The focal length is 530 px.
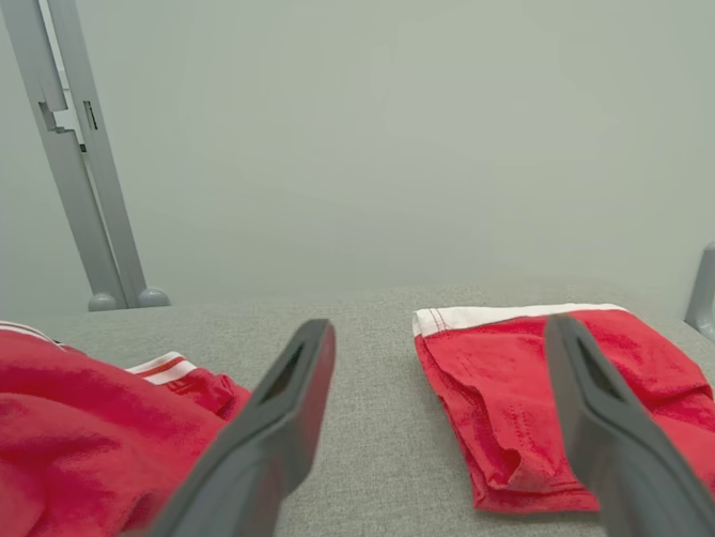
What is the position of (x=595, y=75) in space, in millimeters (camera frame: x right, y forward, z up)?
(348, 749, 283)

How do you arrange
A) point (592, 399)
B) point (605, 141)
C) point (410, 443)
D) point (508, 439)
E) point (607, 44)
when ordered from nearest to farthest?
1. point (592, 399)
2. point (508, 439)
3. point (410, 443)
4. point (607, 44)
5. point (605, 141)

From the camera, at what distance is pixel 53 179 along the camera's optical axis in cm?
73.4

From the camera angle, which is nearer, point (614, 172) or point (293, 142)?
point (293, 142)

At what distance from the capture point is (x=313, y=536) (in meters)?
0.247

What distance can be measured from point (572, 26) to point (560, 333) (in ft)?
2.489

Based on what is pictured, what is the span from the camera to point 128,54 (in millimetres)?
683

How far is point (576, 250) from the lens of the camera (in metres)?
0.864

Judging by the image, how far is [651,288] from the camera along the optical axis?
90.9 centimetres

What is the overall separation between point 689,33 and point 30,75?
35.15 inches

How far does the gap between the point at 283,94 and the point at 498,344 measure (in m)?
0.520

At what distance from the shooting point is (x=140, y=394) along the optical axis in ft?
0.763

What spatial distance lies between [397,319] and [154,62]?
47.9 cm

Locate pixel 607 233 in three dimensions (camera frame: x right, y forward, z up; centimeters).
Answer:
(42.2, 85.7, 5.9)

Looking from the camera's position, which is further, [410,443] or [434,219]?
[434,219]

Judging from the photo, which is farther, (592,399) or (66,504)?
(66,504)

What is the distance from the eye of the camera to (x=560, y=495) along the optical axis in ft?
0.785

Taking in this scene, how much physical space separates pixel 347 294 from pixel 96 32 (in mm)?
462

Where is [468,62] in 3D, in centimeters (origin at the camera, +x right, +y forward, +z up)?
(15.3, 72.5, 28.2)

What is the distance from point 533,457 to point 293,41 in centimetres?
61.5

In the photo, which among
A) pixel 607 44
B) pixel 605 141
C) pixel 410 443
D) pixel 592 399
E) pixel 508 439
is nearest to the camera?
pixel 592 399

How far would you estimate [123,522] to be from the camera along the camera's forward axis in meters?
0.189

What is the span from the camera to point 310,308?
0.467 metres
